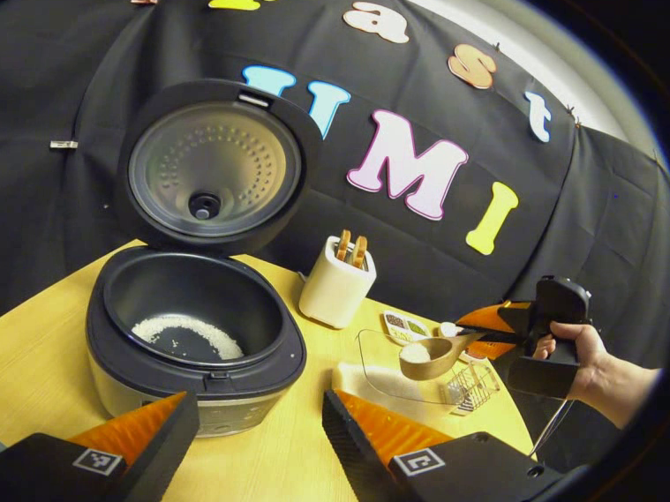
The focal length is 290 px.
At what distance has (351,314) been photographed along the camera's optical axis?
60.3cm

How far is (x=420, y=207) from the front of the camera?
2.918 ft

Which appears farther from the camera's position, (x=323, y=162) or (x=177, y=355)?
(x=323, y=162)

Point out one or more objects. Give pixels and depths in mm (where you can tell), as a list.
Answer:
- table [262,482]: 204 mm
- white holder [337,285]: 571 mm
- rice cooker [194,332]: 327 mm
- clear rice box [393,377]

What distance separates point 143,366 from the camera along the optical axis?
0.509 ft

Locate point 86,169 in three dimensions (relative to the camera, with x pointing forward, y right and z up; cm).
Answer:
(58.2, -73.3, 31.3)

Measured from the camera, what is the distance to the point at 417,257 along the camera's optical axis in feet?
3.076

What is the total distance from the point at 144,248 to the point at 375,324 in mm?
584

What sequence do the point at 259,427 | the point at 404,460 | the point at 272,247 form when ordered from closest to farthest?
1. the point at 404,460
2. the point at 259,427
3. the point at 272,247

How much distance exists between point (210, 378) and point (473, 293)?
1075 mm

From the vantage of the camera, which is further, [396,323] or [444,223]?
[444,223]

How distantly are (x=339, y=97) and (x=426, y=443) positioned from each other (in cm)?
90.3

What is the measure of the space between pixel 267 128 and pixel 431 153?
28.47 inches

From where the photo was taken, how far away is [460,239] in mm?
947

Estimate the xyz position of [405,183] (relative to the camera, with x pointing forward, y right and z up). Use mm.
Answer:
(858, 232, 241)

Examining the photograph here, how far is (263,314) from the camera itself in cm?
32.8

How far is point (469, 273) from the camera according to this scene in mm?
996

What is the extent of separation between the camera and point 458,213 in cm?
91.9
